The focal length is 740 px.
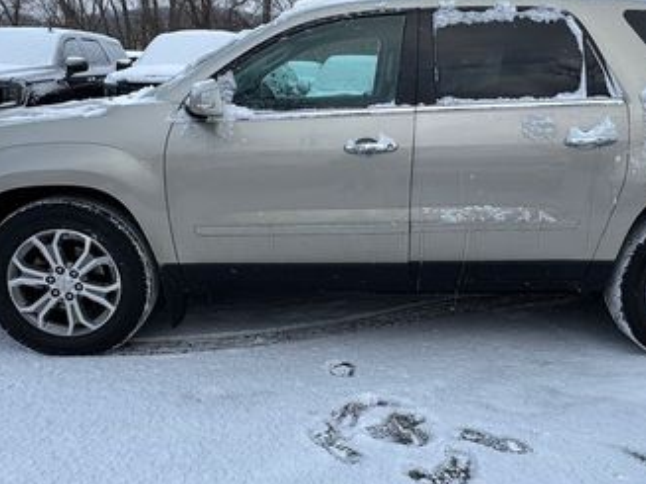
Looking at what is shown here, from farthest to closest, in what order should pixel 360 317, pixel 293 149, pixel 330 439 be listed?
pixel 360 317 > pixel 293 149 > pixel 330 439

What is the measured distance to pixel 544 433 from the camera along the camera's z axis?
2835 millimetres

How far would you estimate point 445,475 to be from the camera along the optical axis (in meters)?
2.58

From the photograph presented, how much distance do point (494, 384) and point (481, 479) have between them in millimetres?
792

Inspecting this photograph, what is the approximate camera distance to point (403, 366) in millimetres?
3477

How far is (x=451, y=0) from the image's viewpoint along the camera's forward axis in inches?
139

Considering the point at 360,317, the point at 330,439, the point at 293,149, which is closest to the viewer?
the point at 330,439

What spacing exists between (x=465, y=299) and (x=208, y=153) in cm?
189

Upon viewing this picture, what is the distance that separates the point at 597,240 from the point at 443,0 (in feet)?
4.46

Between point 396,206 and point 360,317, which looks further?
point 360,317

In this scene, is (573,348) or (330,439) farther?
(573,348)

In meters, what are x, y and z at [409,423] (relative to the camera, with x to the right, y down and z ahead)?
(0.35, 0.72, 2.95)

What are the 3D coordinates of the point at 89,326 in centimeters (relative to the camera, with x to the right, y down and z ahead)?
(-112, 41, 365)

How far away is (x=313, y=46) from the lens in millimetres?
3591

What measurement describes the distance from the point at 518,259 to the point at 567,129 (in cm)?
65

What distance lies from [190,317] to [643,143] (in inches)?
99.7

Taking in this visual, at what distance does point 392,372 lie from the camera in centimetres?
342

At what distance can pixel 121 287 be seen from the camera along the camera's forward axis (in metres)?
3.60

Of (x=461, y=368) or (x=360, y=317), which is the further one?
(x=360, y=317)

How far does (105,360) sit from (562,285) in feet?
7.32

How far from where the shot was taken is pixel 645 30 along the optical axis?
11.3 ft

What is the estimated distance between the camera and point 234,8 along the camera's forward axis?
46.5 m

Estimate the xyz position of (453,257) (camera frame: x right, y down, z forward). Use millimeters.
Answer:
(624, 75, 3502)
